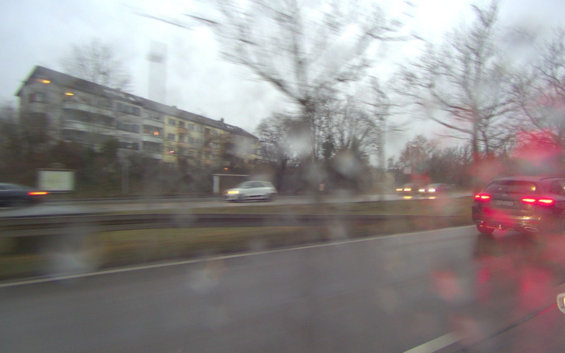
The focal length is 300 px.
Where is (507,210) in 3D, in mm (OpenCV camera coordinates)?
(5103, 741, 6676)

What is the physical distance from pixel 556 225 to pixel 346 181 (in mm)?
39171

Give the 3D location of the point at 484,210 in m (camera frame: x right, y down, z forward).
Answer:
(4.87, 0.78, 7.11)

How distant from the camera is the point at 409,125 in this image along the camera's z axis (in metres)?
17.4

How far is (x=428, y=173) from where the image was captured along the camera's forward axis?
197 ft

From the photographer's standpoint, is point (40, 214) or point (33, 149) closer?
point (40, 214)

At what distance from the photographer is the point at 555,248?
6.24m

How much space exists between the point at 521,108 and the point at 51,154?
40694mm

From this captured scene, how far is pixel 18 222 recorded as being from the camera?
5083 mm

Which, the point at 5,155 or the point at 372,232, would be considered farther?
the point at 5,155

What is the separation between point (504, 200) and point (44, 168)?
33.1m

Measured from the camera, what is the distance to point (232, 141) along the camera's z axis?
37190mm

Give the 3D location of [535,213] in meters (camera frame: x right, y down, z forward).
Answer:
(5.46, 0.77, 6.33)

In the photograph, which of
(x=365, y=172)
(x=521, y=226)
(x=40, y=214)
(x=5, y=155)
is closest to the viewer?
(x=40, y=214)

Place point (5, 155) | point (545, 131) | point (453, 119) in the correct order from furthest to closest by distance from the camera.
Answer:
point (5, 155)
point (545, 131)
point (453, 119)

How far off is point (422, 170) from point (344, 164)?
1979 cm

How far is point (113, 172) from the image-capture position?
108ft

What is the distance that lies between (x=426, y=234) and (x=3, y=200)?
750 inches

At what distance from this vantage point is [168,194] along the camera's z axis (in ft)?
101

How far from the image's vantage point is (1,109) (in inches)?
1174

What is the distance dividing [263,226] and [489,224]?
18.4ft

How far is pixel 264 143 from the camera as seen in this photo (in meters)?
36.2

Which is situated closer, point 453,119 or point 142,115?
point 453,119
